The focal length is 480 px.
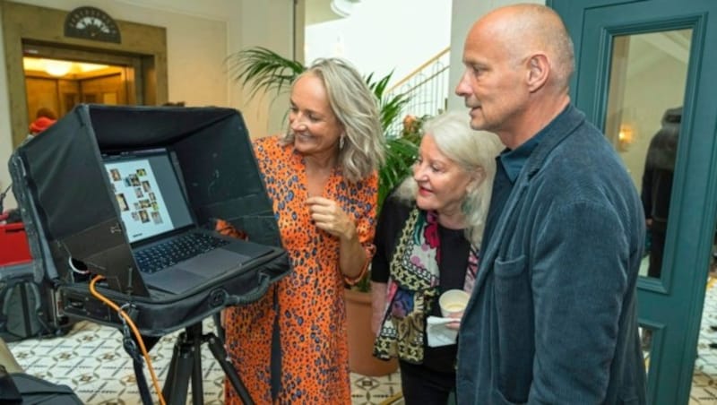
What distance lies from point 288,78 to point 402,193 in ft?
3.90

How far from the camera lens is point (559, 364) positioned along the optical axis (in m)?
0.68

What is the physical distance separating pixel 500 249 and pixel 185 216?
0.72 meters

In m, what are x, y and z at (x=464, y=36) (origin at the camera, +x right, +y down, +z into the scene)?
(0.45, -0.70, 2.02)

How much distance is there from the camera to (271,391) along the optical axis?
1.23 meters

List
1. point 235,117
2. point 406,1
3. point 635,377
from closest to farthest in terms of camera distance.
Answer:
point 635,377 < point 235,117 < point 406,1

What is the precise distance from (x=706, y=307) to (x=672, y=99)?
1744mm

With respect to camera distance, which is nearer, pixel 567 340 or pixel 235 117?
pixel 567 340

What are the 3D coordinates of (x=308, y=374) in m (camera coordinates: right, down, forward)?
(-0.13, 0.44, 1.23)

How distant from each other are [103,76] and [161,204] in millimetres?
3767

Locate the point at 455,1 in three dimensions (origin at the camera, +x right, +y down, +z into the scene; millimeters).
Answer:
(412, -852, 2025)

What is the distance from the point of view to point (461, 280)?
1.21 metres

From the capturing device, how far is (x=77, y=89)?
410 cm

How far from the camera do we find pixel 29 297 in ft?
8.98

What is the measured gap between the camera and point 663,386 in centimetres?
159

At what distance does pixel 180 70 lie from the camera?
4.38 m

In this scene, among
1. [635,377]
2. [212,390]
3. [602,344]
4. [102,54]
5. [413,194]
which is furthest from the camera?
[102,54]

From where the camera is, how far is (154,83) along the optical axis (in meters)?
4.22

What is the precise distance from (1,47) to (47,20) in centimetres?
39

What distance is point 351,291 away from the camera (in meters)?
2.37

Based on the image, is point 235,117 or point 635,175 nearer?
point 235,117

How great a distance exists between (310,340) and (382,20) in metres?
7.87

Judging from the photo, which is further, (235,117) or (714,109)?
(714,109)
